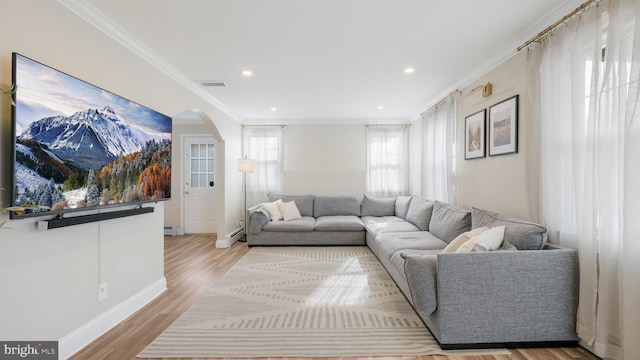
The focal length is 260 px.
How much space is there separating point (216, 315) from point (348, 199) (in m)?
3.55

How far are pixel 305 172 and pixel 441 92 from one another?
120 inches

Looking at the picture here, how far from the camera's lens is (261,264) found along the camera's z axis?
12.3ft

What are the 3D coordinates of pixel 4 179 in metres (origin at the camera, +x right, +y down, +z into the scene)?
(-1.73, 0.00, 1.45)

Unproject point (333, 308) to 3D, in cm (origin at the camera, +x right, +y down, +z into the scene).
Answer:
(13, 119, 246)

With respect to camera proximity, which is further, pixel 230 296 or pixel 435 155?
pixel 435 155

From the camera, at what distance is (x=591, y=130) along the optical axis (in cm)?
179

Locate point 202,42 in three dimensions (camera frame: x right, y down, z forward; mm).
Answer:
(-1111, -1300, 2502)

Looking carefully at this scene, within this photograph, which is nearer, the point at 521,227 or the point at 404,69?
the point at 521,227

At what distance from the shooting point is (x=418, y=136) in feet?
17.1

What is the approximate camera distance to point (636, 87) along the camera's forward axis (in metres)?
1.53

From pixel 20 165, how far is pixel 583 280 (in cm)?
358

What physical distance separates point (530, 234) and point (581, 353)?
0.84 m

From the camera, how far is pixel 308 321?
224 centimetres

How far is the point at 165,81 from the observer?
2.98 m

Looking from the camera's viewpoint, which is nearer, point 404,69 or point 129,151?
point 129,151

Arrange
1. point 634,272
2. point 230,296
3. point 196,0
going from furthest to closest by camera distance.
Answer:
point 230,296
point 196,0
point 634,272

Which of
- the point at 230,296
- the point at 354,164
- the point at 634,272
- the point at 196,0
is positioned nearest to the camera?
the point at 634,272

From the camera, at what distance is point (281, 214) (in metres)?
5.03

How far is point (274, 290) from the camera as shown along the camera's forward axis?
287 cm

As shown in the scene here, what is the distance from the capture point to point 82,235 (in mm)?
1931

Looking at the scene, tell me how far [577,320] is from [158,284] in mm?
3663

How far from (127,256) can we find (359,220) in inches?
140
